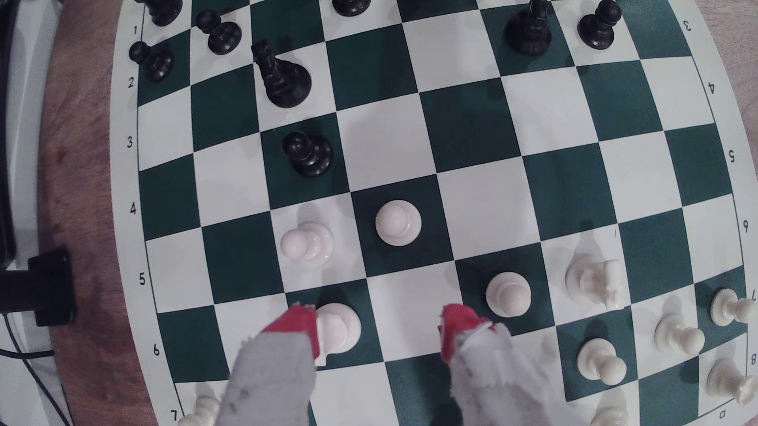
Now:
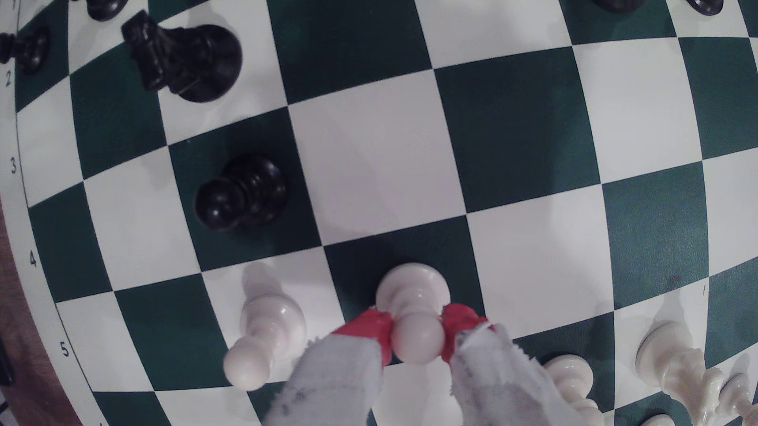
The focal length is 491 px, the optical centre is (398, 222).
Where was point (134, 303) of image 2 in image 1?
[216, 235]
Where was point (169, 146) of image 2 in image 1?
[261, 132]
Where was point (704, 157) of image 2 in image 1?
[599, 140]
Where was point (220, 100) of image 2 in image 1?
[296, 107]
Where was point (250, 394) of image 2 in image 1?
[288, 300]
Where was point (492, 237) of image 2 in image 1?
[453, 188]
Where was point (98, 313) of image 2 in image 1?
[182, 245]
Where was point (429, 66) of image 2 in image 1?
[416, 91]
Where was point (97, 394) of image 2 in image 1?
[161, 315]
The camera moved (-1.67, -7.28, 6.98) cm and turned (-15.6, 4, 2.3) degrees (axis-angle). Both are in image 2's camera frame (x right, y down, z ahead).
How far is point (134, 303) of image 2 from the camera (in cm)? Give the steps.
Same point in image 1: (216, 235)
Lens distortion: too large to triangulate
Estimated depth ≈ 13.0 cm
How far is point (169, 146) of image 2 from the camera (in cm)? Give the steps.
Same point in image 1: (261, 132)
Lens distortion: too large to triangulate
Estimated depth ≈ 12.0 cm
